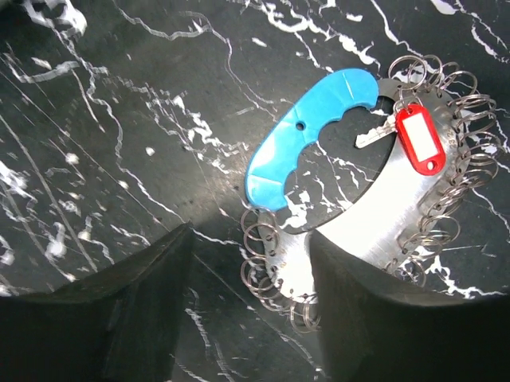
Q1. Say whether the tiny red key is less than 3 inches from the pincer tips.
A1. No.

